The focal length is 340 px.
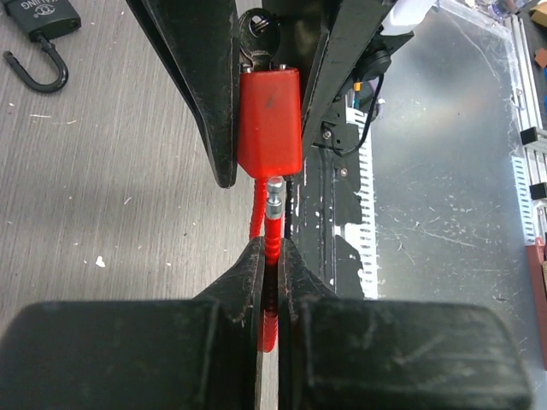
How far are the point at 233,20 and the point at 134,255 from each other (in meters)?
0.301

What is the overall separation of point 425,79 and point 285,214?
1.233 ft

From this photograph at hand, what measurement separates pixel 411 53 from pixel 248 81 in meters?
0.593

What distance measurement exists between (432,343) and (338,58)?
0.255ft

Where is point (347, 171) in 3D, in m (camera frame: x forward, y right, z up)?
(0.459, 0.101, 0.048)

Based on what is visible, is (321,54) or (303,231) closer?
(321,54)

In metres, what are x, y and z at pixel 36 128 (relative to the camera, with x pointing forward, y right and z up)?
(0.318, -0.228, 0.075)

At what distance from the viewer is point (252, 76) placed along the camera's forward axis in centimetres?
8.8

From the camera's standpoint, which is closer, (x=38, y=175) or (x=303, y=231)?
(x=38, y=175)

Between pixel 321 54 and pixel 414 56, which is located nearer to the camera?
pixel 321 54

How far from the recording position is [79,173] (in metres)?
0.325

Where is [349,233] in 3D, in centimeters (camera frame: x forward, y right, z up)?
(43.8, 9.9, -3.5)

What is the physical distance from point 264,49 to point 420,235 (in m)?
0.452

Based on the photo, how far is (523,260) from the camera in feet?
1.880

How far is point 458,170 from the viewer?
21.89 inches

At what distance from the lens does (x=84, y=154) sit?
0.331 metres

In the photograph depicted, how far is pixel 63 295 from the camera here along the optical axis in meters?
0.298

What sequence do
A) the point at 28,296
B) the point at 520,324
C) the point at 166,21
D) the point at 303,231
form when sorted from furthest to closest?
the point at 520,324 > the point at 303,231 > the point at 28,296 > the point at 166,21

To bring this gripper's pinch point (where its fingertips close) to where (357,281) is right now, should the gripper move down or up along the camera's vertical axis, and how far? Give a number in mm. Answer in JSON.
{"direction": "down", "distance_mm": 78}

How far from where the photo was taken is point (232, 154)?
0.360 ft

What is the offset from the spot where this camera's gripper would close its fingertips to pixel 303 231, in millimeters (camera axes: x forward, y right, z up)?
(264, 39, -13)

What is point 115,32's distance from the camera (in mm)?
372

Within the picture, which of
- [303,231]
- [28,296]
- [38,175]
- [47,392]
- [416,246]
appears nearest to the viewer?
[47,392]

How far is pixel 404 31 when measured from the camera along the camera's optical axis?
333mm

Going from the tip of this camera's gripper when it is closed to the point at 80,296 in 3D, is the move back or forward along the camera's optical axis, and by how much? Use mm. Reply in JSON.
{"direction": "forward", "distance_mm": 154}

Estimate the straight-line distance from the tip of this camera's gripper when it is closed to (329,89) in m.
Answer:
0.075

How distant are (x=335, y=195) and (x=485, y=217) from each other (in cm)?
29.8
